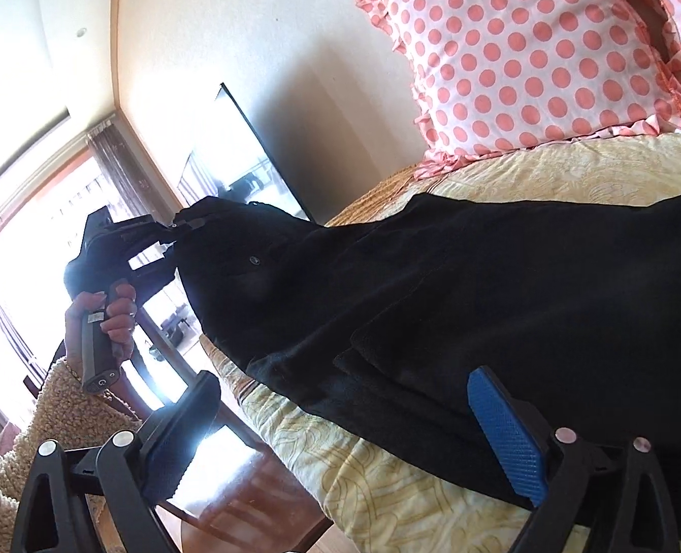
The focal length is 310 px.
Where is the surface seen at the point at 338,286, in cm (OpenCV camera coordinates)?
(-0.2, 1.0, 30.7)

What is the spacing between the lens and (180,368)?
683 millimetres

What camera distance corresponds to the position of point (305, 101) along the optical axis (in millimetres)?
826

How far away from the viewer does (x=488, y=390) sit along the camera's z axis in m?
0.094

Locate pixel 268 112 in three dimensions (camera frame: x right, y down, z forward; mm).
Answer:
(-253, -574, 968)

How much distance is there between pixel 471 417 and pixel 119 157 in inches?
146.99

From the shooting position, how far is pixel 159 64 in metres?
1.222

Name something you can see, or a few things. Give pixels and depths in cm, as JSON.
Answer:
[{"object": "yellow bedspread", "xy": [422, 512], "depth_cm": 10.1}, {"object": "pants", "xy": [523, 299], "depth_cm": 16.1}]

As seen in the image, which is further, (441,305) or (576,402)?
(441,305)

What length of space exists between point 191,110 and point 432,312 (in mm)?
1683

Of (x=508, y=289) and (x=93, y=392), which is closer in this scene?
(x=508, y=289)

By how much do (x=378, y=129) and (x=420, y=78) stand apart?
0.271m

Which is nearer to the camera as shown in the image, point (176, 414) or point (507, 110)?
point (176, 414)

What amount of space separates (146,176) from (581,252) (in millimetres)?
3578

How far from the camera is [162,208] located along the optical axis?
2.891 m

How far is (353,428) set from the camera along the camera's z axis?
15.4 cm

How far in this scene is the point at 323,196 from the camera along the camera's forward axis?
1089 mm

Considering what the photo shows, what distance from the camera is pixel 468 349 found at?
6.13 inches
